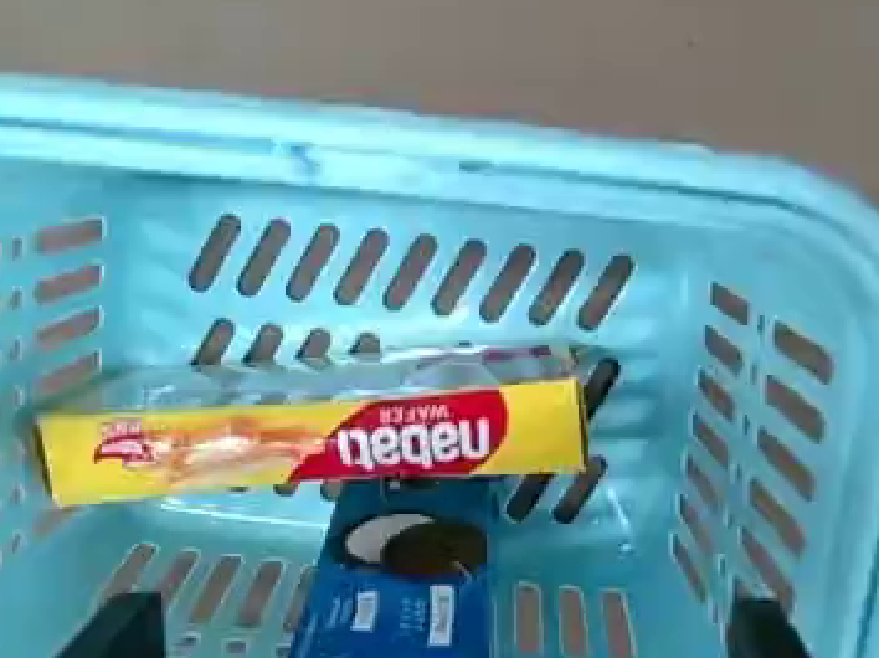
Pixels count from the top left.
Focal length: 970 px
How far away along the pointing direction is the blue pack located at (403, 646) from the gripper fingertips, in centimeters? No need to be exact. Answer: 12 cm or so.
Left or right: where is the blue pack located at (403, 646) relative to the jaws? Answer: Hmm, left.
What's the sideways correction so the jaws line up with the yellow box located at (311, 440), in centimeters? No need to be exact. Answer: Approximately 6 cm left.
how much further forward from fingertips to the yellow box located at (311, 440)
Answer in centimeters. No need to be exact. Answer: That'd be 19 cm.
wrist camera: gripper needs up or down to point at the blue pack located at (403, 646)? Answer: The gripper should go down.
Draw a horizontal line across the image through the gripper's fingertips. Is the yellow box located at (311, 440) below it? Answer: No.
